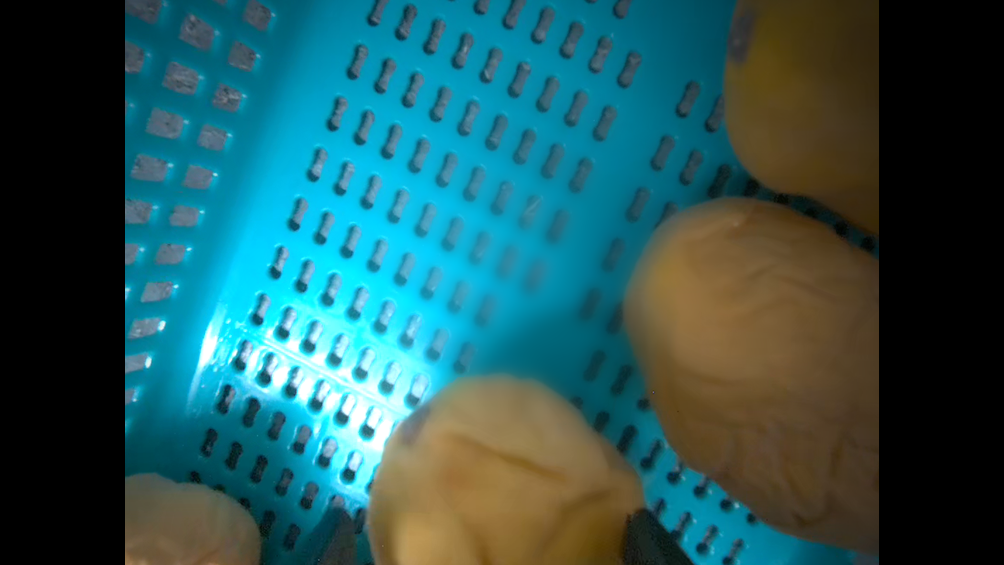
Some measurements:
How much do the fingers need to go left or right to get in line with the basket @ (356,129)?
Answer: 4.2 cm to the left.
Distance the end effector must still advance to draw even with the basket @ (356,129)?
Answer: ~7.7 cm.
